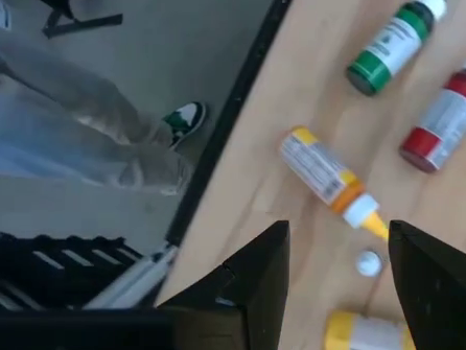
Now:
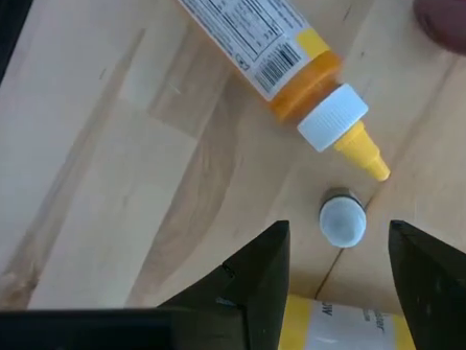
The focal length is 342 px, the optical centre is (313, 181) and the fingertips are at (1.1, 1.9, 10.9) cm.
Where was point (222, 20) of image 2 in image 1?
[305, 170]
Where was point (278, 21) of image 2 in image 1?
[330, 169]
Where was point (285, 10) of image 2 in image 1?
[334, 164]
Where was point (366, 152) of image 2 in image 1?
[377, 226]
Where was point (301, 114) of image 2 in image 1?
[343, 210]
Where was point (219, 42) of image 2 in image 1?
[305, 180]
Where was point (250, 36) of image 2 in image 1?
[318, 176]
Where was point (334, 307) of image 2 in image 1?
[371, 316]
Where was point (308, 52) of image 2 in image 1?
[345, 181]
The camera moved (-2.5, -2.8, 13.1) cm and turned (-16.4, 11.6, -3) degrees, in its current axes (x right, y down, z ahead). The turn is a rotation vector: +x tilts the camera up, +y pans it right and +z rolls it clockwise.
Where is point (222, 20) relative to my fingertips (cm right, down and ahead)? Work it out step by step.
In image 1: (305, 170)
Lens distortion: small
With the camera's turn undone = (305, 170) rotated by (16.4, -11.6, 3) degrees = (235, 64)
Shift in y = 64 - 20 = 44 px
Pixels from centre = 64 - 181 = -117 px
Depth = (focal length * move down - pixels from centre * move ahead) / shift = (342 * (-2.8) - (-117) * 13.1) / 44 = (-957.6 - (-1532.7)) / 44 = 575.1 / 44 = 13.1 cm
Right of the camera = (x - centre x) * depth / focal length = (222 - 313) * 13.1 / 342 = -3.5 cm
Down from the camera = (y - centre y) * depth / focal length = (20 - 181) * 13.1 / 342 = -6.2 cm
Offset = (right, down, depth) - fingertips = (-3.5, -6.2, 13.1) - (1.1, 1.9, 10.9) = (-4.6, -8.1, 2.2) cm
If I closed now, would that point be between the fingertips? no
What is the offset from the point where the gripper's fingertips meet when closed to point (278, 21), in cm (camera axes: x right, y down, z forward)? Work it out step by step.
In image 1: (330, 169)
Lens distortion: small
With the camera's turn undone = (330, 169) rotated by (16.4, -11.6, 3) degrees = (262, 65)
Shift in y = 65 - 21 = 44 px
Pixels from centre = 65 - 181 = -116 px
Depth = (focal length * move down - pixels from centre * move ahead) / shift = (342 * (-2.8) - (-116) * 13.1) / 44 = (-957.6 - (-1519.6)) / 44 = 562 / 44 = 12.8 cm
Right of the camera = (x - centre x) * depth / focal length = (278 - 313) * 12.8 / 342 = -1.3 cm
Down from the camera = (y - centre y) * depth / focal length = (21 - 181) * 12.8 / 342 = -6.0 cm
Offset = (right, down, depth) - fingertips = (-1.3, -6.0, 12.8) - (1.1, 1.9, 10.9) = (-2.4, -7.9, 1.9) cm
If I closed now, would that point be between the fingertips? no
